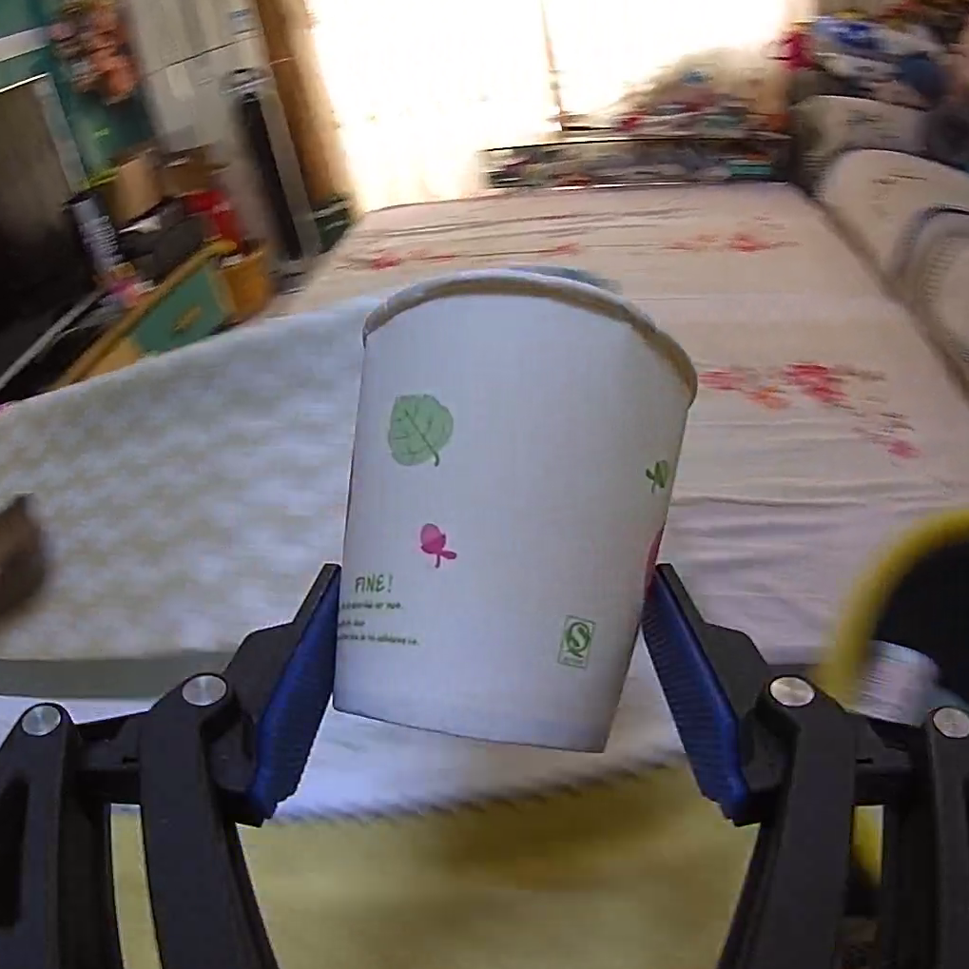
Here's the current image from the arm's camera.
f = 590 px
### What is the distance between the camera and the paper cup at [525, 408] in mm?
91 mm.

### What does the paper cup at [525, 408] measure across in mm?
56 mm.

